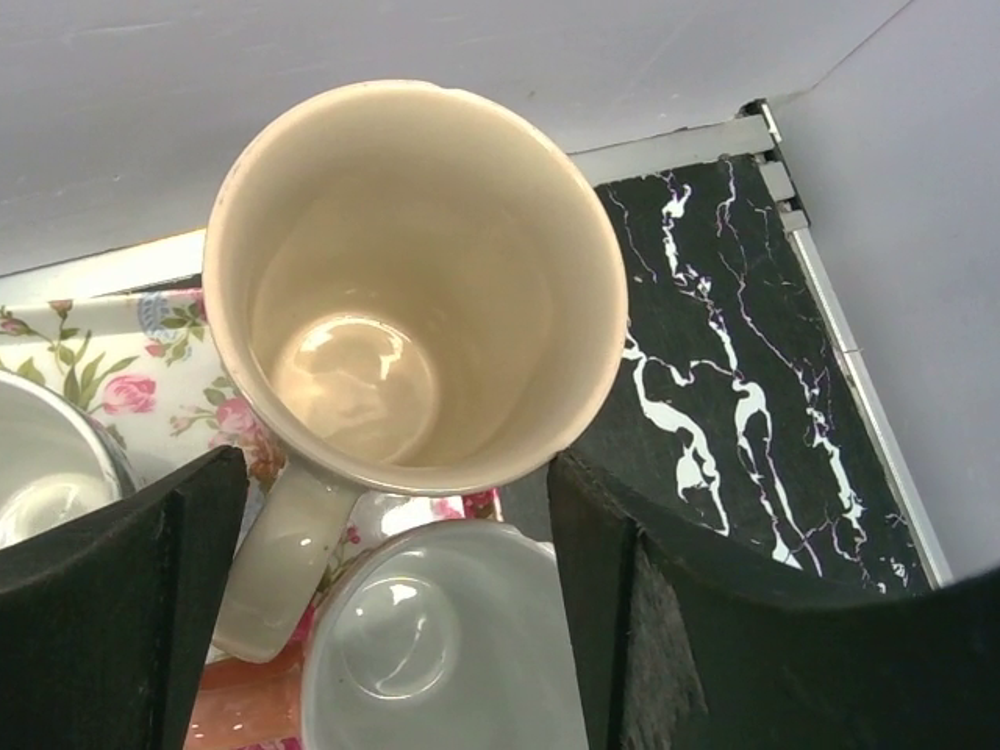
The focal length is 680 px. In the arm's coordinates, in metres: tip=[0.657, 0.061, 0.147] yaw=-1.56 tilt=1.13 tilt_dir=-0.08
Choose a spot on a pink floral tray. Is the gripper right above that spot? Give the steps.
Pink floral tray: at (116, 352)
Going straight down, the gripper lands at: (346, 502)
Gap right in the image ≈ -0.088 m
Gap up in the image ≈ 0.056 m
Image right, in the arm's axes = (cos(yaw), sin(yaw)) = (cos(-1.56), sin(-1.56)) = (0.011, -1.000)
Image up, in the arm's axes = (-sin(yaw), cos(yaw)) = (1.000, 0.011)
Move = gap right × image right + gap up × image up = -0.088 × (0.011, -1.000) + 0.056 × (1.000, 0.011) = (0.055, 0.089) m
Goal = tip + move = (0.657, 0.061) + (0.055, 0.089) = (0.712, 0.150) m
Length of the move = √(0.055² + 0.089²) = 0.105 m
Lined up (within 0.02 m)? 0.105 ≥ 0.02, so no
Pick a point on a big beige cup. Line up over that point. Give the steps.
Big beige cup: at (414, 272)
Going straight down, the gripper lands at: (346, 502)
Gap right in the image ≈ 0.010 m
Gap up in the image ≈ 0.055 m
Image right, in the arm's axes = (cos(yaw), sin(yaw)) = (cos(-1.56), sin(-1.56)) = (0.011, -1.000)
Image up, in the arm's axes = (-sin(yaw), cos(yaw)) = (1.000, 0.011)
Move = gap right × image right + gap up × image up = 0.010 × (0.011, -1.000) + 0.055 × (1.000, 0.011) = (0.055, -0.009) m
Goal = tip + move = (0.657, 0.061) + (0.055, -0.009) = (0.712, 0.052) m
Length of the move = √(0.055² + (-0.009)²) = 0.056 m
Lined up to begin with (within 0.02 m)? 0.056 ≥ 0.02, so no
